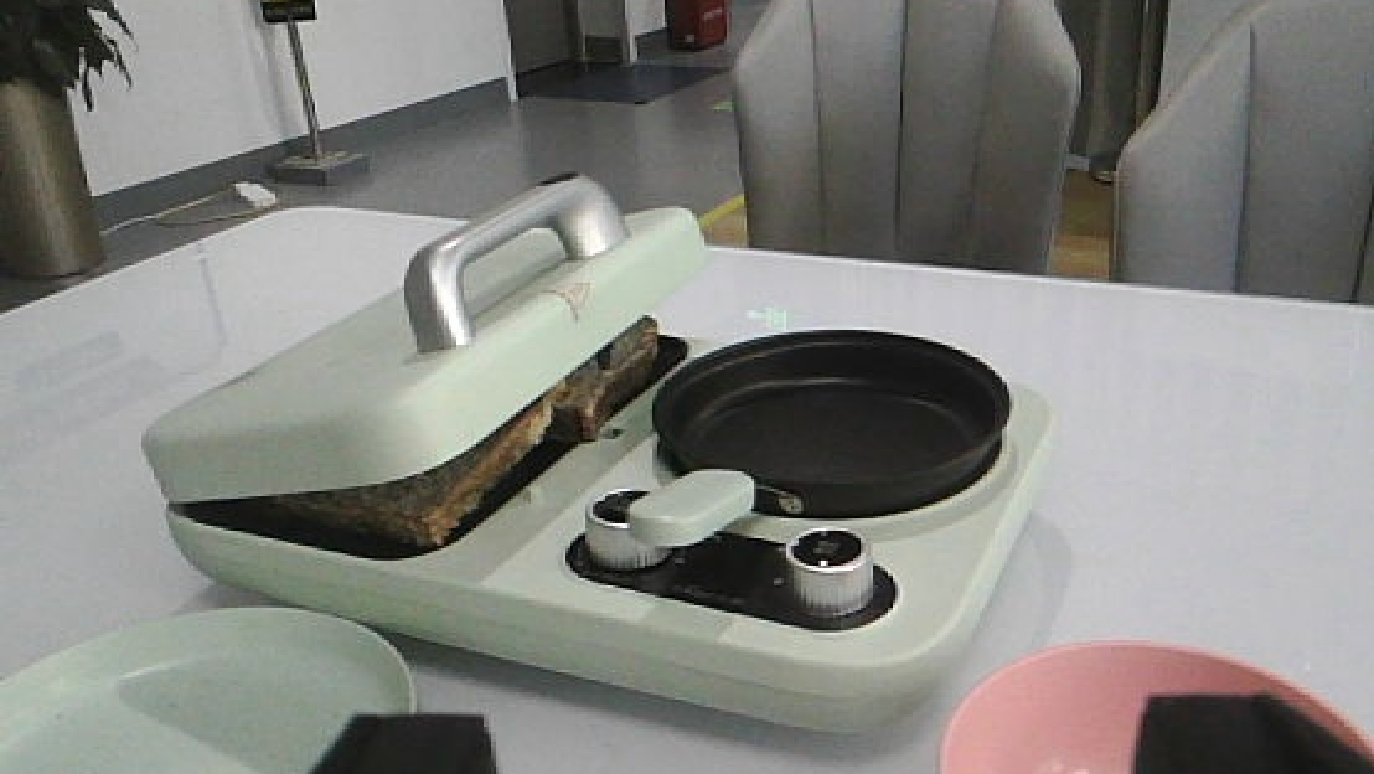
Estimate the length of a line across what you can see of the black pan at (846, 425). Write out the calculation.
Real size ≈ 15.5 cm
Edges: (655, 424), (1003, 424)
Size in pixels = 1003 − 655 = 348 px
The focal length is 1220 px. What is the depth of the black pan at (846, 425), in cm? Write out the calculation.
Depth = focal length × real size ÷ size in pixels = 1220 × 15.5 ÷ 348 = 54.3 cm
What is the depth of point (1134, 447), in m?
0.675
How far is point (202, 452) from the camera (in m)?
0.497
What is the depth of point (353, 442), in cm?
45.6
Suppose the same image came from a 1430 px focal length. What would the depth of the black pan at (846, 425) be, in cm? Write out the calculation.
Depth = focal length × real size ÷ size in pixels = 1430 × 15.5 ÷ 348 = 63.7 cm
